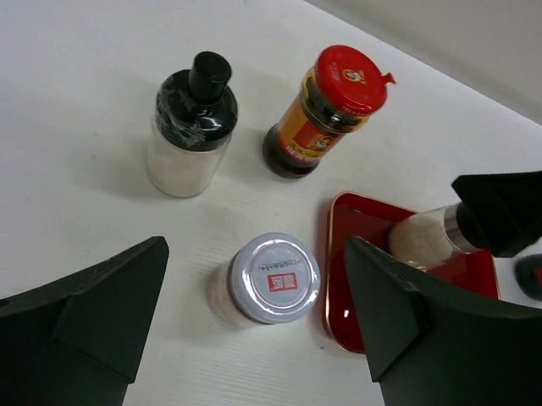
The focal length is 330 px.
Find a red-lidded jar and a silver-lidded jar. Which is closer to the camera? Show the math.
Red-lidded jar: at (343, 89), depth ≈ 25.2 cm
Silver-lidded jar: at (268, 285), depth ≈ 21.7 cm
Depths: 21.7 < 25.2
Closer to the camera: silver-lidded jar
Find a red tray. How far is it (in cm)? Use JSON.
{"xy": [356, 215], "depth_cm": 38.4}
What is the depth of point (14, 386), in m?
0.064
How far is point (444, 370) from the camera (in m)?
0.067
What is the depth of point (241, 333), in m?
0.292
